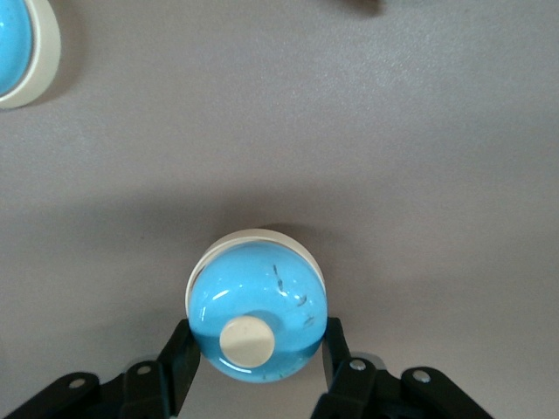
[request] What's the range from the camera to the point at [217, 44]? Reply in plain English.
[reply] In camera coordinates, the point at [217, 44] has a depth of 15.2cm.
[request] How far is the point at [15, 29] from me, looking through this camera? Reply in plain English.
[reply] The estimated depth of the point at [15, 29] from the camera is 13.6cm.
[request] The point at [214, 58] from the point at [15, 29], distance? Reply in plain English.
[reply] The actual distance between the point at [214, 58] and the point at [15, 29] is close to 7.9cm.
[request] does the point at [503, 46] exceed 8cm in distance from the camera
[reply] yes
